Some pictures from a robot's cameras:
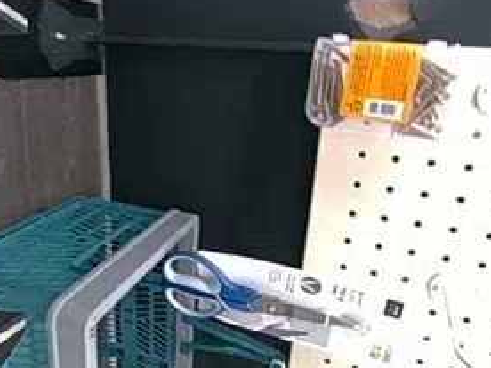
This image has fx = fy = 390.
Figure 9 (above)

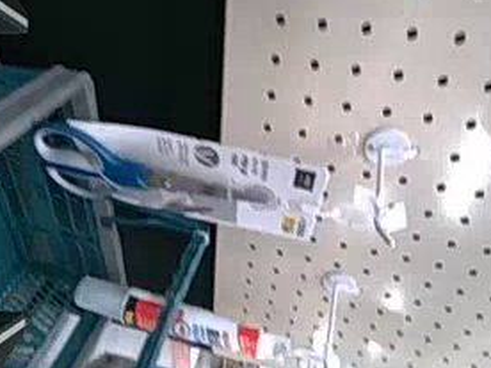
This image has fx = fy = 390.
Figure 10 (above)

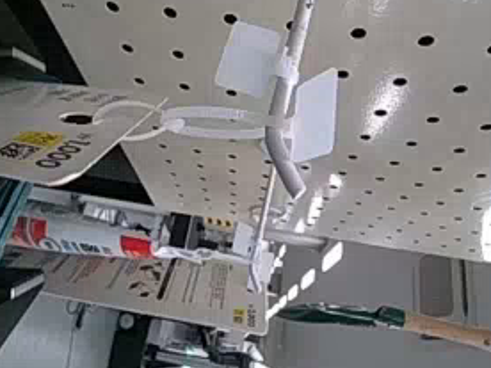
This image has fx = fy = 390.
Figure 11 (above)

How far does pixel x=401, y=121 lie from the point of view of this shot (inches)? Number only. 9
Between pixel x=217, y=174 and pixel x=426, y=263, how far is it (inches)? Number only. 67
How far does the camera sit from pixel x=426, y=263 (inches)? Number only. 71
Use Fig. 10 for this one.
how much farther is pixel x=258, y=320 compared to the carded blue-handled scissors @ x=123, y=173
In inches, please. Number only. 9
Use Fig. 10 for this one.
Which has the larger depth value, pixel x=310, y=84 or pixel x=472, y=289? pixel x=472, y=289
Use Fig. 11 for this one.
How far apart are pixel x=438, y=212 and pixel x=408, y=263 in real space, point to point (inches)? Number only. 61
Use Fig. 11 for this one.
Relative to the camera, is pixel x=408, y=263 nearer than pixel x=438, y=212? No
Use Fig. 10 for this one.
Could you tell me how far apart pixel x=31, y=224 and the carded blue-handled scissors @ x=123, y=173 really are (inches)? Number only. 10
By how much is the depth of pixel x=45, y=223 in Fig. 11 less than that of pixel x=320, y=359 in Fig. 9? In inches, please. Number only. 8
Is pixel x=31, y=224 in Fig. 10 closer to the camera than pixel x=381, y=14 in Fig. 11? No
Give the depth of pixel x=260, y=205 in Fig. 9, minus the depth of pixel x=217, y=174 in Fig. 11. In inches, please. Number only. 4
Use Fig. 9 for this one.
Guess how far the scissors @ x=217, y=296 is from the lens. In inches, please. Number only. 13
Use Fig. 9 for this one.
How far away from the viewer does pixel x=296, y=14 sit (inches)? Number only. 15
